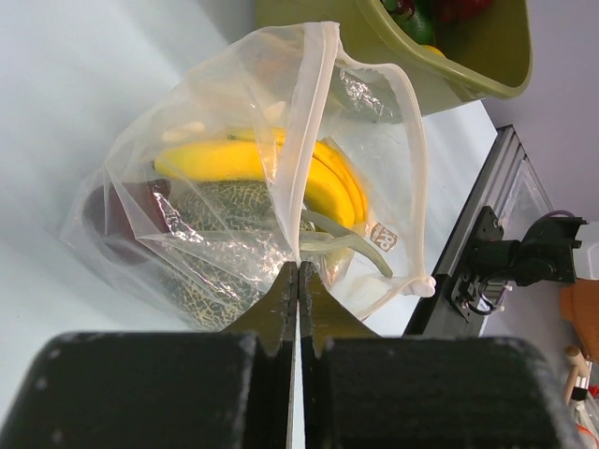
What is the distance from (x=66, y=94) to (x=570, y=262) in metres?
0.56

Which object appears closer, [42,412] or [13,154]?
[42,412]

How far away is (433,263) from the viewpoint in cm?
53.0

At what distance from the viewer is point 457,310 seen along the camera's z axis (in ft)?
1.75

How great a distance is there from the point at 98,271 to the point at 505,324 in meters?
0.64

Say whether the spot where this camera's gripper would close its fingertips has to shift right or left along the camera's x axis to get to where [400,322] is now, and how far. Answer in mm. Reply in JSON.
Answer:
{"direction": "right", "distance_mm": 128}

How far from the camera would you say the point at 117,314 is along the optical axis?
0.911ft

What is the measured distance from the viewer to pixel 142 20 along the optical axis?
12.41 inches

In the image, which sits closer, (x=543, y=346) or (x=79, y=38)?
(x=79, y=38)

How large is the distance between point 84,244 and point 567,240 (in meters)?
0.52

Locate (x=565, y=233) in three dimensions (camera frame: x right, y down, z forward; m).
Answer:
(0.332, 0.014, 0.454)

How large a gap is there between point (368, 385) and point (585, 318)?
3.091 ft

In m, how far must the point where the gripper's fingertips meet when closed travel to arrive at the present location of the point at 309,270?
0.02

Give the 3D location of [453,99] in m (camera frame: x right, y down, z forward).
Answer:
(0.159, -0.131, 0.383)

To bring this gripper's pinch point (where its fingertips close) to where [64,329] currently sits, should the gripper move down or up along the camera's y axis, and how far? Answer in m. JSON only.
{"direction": "down", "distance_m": 0.060}

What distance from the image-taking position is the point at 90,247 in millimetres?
268

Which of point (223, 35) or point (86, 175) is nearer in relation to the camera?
point (86, 175)

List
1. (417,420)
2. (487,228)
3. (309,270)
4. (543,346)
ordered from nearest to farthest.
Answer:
(417,420), (309,270), (487,228), (543,346)

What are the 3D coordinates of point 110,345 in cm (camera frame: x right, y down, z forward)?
(-1.7, 1.1, 3.2)

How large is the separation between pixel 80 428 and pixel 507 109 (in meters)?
0.82

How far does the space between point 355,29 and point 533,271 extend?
0.40 metres

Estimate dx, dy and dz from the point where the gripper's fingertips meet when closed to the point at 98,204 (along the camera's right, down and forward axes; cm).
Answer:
(-14.9, -3.1, 11.4)

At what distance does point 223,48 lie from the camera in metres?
0.36

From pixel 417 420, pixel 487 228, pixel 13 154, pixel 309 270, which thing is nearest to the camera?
pixel 417 420

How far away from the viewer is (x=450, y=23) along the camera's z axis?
0.47m

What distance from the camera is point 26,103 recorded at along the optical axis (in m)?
0.26

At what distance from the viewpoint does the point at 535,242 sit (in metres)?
0.47
